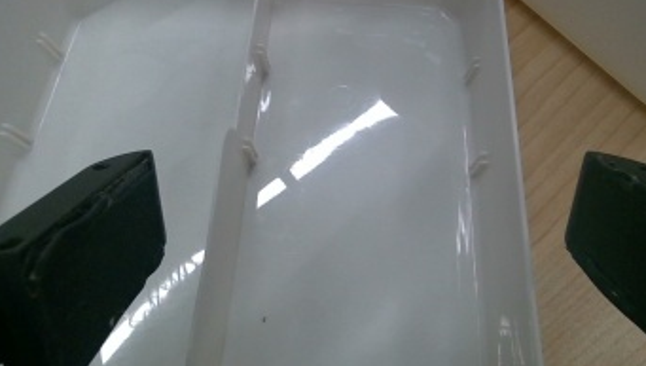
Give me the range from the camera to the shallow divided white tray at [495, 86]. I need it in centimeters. ~14.5 centimeters
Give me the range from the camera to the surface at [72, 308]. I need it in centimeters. ~6.5 centimeters
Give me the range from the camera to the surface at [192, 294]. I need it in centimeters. ~13.7 centimeters
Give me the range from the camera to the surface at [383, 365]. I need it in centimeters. ~12.8 centimeters
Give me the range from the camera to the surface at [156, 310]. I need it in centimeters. ~13.6 centimeters
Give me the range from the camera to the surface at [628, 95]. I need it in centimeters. ~15.5 centimeters
